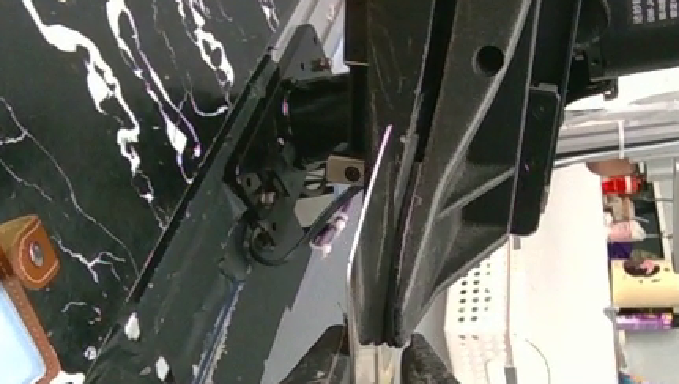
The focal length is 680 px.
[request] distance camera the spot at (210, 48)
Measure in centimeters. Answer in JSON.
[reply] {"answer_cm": 44.2}
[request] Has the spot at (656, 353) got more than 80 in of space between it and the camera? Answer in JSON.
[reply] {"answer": true}
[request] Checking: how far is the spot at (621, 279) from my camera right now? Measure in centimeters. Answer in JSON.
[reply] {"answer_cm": 305.0}
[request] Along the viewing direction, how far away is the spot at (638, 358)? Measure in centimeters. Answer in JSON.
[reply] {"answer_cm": 292.9}
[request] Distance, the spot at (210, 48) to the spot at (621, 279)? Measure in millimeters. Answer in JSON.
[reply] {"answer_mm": 2996}
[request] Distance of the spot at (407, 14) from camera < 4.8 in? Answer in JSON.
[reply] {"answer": false}
